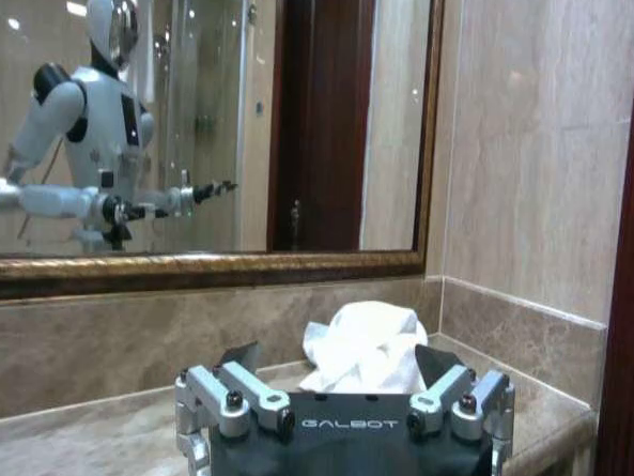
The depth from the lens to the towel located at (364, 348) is 23.3 inches.
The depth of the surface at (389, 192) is 44.1 inches.
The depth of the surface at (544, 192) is 29.0 inches.
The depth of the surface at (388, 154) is 44.4 inches.
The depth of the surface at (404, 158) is 42.2 inches.
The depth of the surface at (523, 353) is 29.4 inches.
